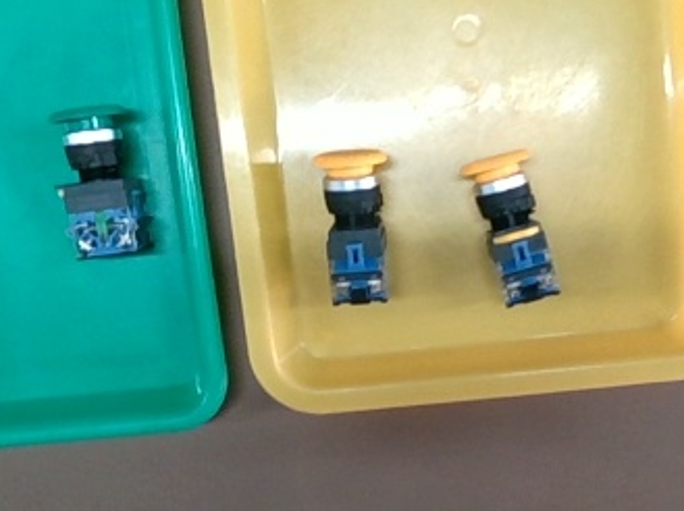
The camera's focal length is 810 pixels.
(1) How far from the camera would you say the point at (558, 458) is?
Solution: 44.9 cm
(2) What's the length of the vector from the point at (452, 325) to the point at (132, 374)?
Solution: 18.5 cm
(3) What's the distance to the point at (400, 354) from the camera position?
Solution: 45.1 cm
(4) What distance separates the point at (672, 401) from the camera?
Solution: 43.8 cm
